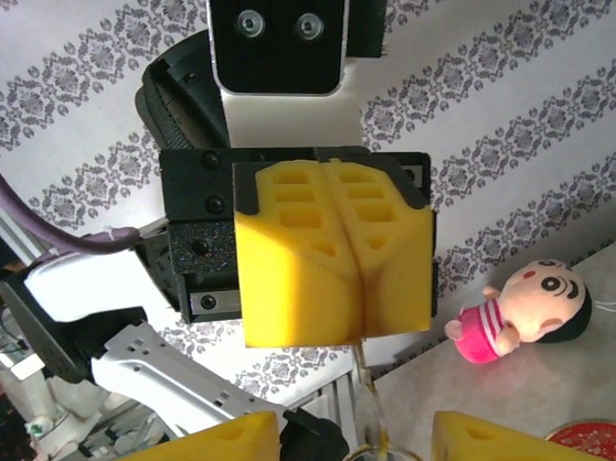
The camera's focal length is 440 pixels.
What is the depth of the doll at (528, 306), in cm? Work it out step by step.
Real size: about 17.8 cm
Endpoints: (445, 329), (587, 291)
Size in pixels = sqrt((587 - 445)^2 + (329 - 291)^2) = 147 px
Distance = focal length * real size / size in pixels = 440 * 17.8 / 147 = 53.3 cm
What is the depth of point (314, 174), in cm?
12.8
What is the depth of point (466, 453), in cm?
7.2
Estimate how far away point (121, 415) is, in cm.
112.2
